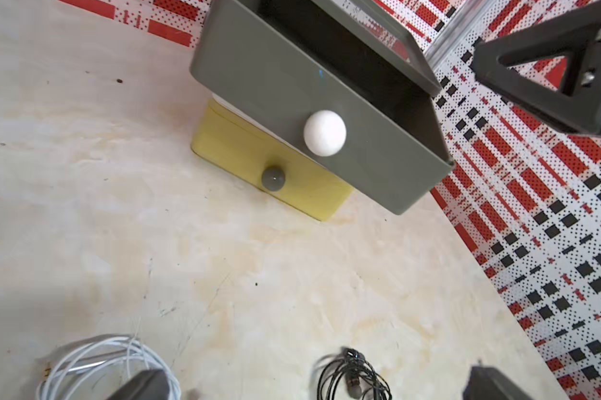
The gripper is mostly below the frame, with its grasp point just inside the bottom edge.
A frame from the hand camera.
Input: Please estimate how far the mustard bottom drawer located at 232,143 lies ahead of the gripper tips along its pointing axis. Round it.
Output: Roughly 30 centimetres ahead of the tips.
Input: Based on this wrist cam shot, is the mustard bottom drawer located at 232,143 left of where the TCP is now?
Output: Yes
